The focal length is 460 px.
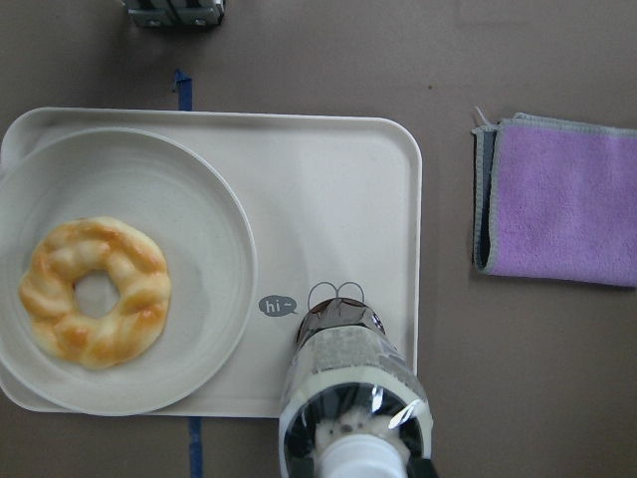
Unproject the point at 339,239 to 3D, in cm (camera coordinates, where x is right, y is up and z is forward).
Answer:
(1.5, -0.2, 34.8)

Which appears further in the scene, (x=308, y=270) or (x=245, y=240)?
(x=308, y=270)

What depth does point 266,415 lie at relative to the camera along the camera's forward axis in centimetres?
34.5

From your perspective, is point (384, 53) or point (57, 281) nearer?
point (57, 281)

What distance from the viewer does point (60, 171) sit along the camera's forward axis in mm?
327

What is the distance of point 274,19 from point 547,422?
37.1 cm

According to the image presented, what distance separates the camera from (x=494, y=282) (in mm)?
352

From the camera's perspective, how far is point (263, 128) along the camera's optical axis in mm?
345

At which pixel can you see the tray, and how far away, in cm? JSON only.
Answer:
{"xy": [328, 190], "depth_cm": 34.7}

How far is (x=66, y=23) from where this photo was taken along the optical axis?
34.5 cm

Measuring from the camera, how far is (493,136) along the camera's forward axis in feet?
1.140

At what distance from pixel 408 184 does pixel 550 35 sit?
0.159 meters

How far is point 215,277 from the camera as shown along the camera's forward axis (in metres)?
0.340

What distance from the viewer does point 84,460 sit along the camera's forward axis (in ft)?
1.140

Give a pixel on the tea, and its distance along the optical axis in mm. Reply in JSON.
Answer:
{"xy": [349, 388], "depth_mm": 188}

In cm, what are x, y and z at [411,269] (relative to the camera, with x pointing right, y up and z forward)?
(6.9, -2.4, 34.7)

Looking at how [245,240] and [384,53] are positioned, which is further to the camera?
[384,53]

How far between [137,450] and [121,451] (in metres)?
0.012

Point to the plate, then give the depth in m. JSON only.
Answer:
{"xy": [198, 190], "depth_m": 0.335}

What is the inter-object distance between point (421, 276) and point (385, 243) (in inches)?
1.47
